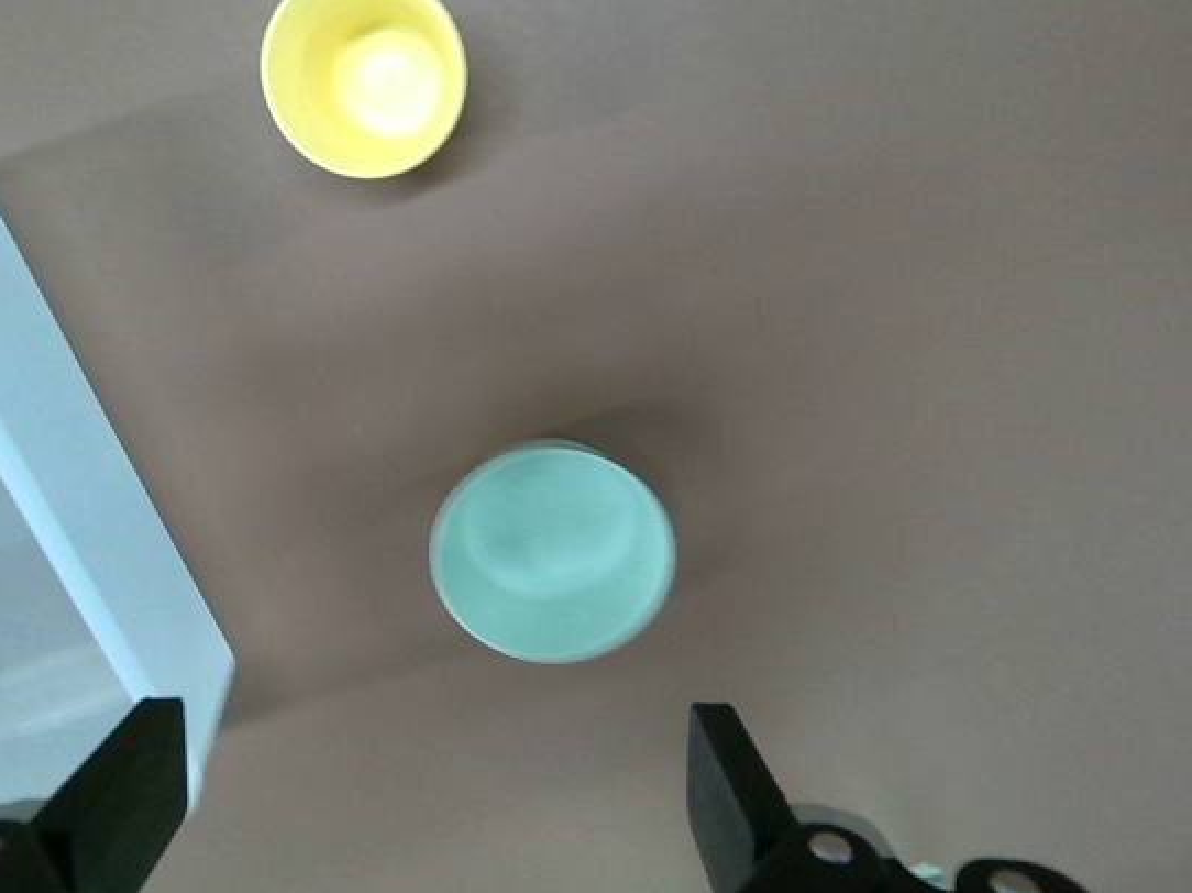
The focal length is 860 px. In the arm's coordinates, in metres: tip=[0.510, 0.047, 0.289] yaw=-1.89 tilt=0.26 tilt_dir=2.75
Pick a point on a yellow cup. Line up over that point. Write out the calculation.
Yellow cup: at (363, 71)
Spot straight below the gripper: (484, 321)
Gap right in the image ≈ -0.054 m
Gap up in the image ≈ 0.121 m
Image right, in the arm's axes = (cos(yaw), sin(yaw)) = (cos(-1.89), sin(-1.89)) = (-0.314, -0.949)
Image up, in the arm's axes = (-sin(yaw), cos(yaw)) = (0.949, -0.314)
Move = gap right * image right + gap up * image up = -0.054 * (-0.314, -0.949) + 0.121 * (0.949, -0.314) = (0.132, 0.013) m
Goal = tip + move = (0.510, 0.047) + (0.132, 0.013) = (0.642, 0.060) m
Distance to move = sqrt(0.132^2 + 0.013^2) = 0.133 m
Lined up to begin with (within 0.02 m)? 0.133 >= 0.02, so no
